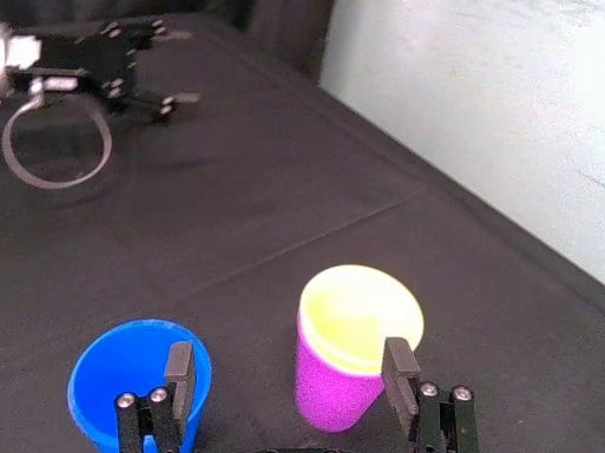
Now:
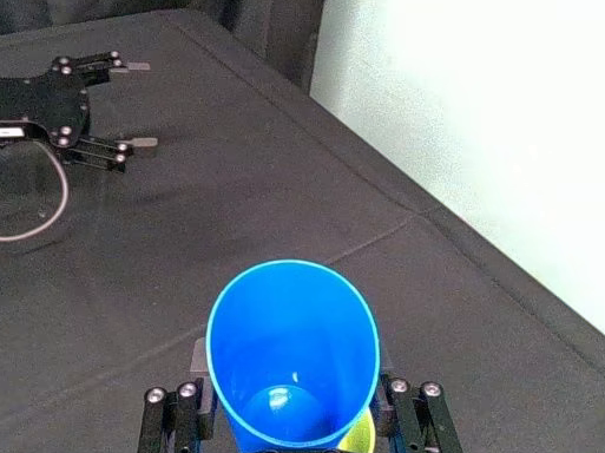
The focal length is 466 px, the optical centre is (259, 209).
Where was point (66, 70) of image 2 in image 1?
[115, 33]
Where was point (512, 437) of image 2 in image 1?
[530, 366]
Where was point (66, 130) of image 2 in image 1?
[118, 81]
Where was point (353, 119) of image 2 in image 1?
hidden
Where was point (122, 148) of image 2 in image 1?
[168, 101]
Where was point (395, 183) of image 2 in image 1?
[407, 160]
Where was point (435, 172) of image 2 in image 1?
hidden
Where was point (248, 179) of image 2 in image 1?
[270, 153]
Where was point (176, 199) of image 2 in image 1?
[204, 167]
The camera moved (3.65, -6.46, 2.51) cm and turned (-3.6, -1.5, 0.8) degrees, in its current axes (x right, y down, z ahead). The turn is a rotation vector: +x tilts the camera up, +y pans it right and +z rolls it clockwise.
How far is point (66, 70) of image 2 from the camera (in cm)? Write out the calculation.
Same point in image 1: (115, 33)
Lens distortion: small
Without the rotation = (115, 33) rotated by (3.6, 1.5, -0.8) degrees = (122, 2)
Parallax in y = 2 - 70 = -68 px
Pixels from centre = 2 - 209 = -207 px
Depth = (focal length * move down - pixels from centre * move ahead) / parallax = (466 * (-6.46) - (-207) * 2.51) / (-68) = (-3010.36 - (-519.57)) / (-68) = -2490.79 / (-68) = 36.6 cm
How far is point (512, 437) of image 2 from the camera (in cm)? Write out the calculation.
Same point in image 1: (530, 366)
Lens distortion: small
Without the rotation = (530, 366) rotated by (3.6, 1.5, -0.8) degrees = (543, 332)
Parallax in y = 332 - 437 = -105 px
Pixels from centre = 332 - 209 = 123 px
Depth = (focal length * move down - pixels from centre * move ahead) / parallax = (466 * (-6.46) - 123 * 2.51) / (-105) = (-3010.36 - 308.73) / (-105) = -3319.09 / (-105) = 31.6 cm
